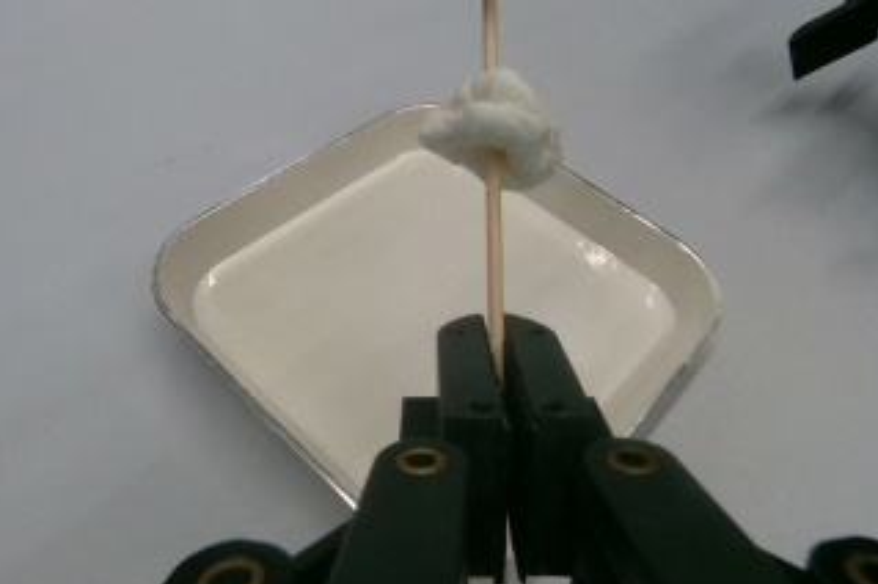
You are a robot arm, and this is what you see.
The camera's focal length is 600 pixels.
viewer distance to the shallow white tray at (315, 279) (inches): 8.4
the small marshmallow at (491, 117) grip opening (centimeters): 2.6
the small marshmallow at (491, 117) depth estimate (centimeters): 11.8
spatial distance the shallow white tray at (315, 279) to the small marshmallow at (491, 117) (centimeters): 11.1
